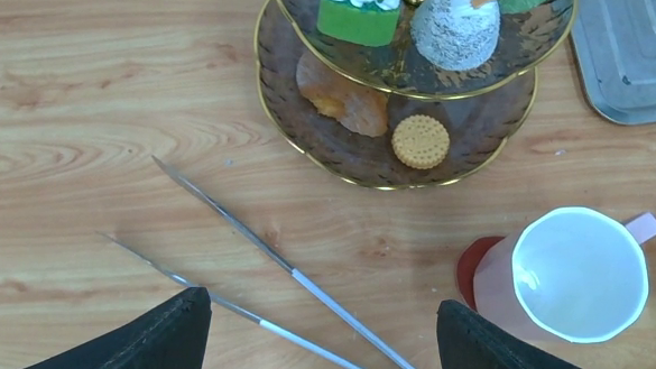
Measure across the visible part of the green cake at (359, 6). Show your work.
Physical span ≈ 4.8 cm
Edge pixels: (320, 0), (399, 12)
Apparent span = √((399 − 320)² + (12 − 0)²) = 80 px
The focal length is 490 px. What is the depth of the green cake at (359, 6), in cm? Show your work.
Distance = focal length × physical span / apparent span = 490 × 4.8 / 80 = 29.4 cm
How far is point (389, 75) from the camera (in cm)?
31.0
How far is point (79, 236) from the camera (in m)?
0.404
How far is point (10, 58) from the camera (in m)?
0.436
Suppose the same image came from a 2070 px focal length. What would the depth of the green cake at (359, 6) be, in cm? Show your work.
Distance = focal length × physical span / apparent span = 2070 × 4.8 / 80 = 124.2 cm
